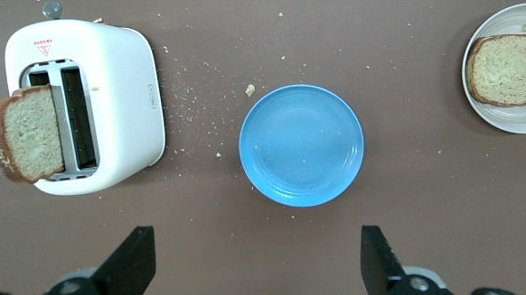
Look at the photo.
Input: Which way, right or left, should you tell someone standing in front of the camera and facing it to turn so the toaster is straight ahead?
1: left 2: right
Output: 2
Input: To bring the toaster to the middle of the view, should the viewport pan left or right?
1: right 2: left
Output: 2
